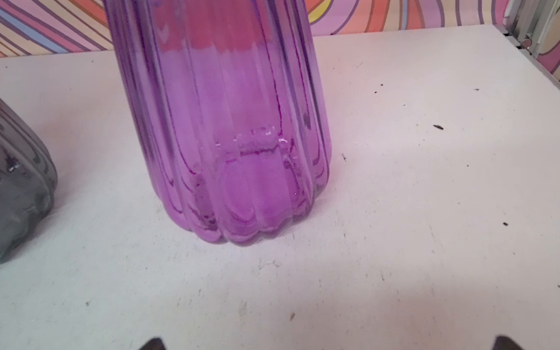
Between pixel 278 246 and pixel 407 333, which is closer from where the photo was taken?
pixel 407 333

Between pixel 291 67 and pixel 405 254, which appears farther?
pixel 405 254

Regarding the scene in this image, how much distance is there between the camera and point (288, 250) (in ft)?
0.651

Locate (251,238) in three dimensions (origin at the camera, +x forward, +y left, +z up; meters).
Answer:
(0.205, 0.016, -0.035)

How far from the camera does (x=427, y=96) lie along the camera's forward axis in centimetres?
28.1

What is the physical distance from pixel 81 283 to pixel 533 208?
26.9 centimetres

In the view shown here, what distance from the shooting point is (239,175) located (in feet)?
0.555

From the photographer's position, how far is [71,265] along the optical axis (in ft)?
0.693

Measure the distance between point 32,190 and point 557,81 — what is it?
499mm

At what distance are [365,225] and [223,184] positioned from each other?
90 mm

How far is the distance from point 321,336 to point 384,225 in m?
0.072

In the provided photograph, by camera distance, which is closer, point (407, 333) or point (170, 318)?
point (407, 333)

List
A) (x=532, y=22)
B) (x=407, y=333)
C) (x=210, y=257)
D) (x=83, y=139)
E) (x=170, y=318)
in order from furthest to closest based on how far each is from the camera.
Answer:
(x=532, y=22) → (x=83, y=139) → (x=210, y=257) → (x=170, y=318) → (x=407, y=333)

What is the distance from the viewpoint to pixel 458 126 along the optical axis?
25.3cm

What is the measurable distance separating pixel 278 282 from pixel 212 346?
0.136 ft

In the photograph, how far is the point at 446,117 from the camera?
0.260m

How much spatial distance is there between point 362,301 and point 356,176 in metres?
0.083

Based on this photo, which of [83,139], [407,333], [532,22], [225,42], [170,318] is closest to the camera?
[225,42]

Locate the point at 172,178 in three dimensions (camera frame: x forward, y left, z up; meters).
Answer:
(0.168, 0.049, -0.001)

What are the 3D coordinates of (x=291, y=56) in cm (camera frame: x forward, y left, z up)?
(14.9, -0.6, 4.9)

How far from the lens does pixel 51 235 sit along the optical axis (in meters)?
0.227

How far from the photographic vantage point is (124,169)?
0.259 metres

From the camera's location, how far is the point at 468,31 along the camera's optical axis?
1.143ft
